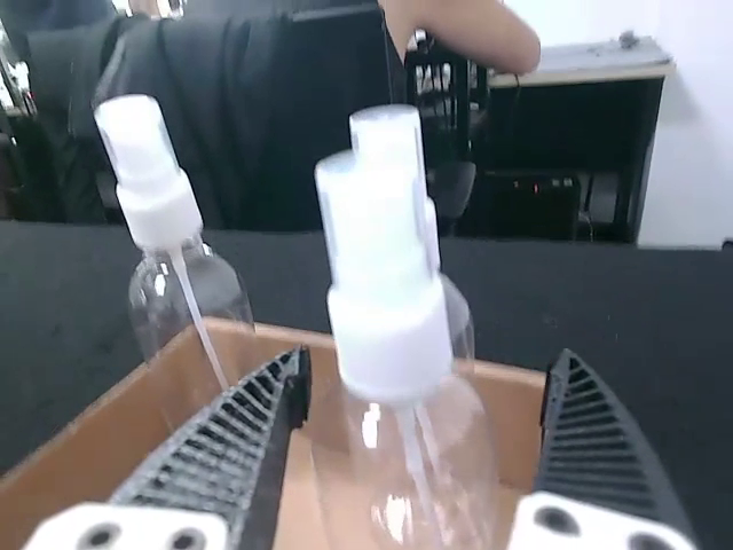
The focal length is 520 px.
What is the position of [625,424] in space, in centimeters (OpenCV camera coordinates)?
(4.7, 2.8, 9.2)

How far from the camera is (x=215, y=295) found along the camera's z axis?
0.169 meters

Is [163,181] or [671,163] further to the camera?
[671,163]

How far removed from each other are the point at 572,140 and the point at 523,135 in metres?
0.162

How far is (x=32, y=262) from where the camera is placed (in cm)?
38.2

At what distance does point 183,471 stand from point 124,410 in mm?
124

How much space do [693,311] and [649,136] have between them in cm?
163.1

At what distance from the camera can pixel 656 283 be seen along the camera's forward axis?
0.939 feet

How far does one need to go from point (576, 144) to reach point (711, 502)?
5.415ft

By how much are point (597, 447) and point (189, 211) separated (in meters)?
0.126

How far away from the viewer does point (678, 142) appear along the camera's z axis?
1.615m

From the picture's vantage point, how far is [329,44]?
0.576 m

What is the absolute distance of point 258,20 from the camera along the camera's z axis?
562 millimetres

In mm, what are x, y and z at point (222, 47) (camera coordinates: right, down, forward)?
(-146, -238, 558)

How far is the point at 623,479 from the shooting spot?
81mm

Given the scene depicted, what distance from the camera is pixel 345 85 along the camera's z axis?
1.978ft

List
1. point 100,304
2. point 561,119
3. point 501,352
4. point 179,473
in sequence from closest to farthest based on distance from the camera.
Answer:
point 179,473 → point 501,352 → point 100,304 → point 561,119

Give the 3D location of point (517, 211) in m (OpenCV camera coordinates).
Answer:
(0.481, -0.175, 1.574)

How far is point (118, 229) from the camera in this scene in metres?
0.421

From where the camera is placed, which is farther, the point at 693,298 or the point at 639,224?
the point at 639,224

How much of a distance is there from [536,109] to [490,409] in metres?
1.590

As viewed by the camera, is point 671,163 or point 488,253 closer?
point 488,253

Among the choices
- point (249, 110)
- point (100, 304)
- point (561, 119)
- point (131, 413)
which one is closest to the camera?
point (131, 413)
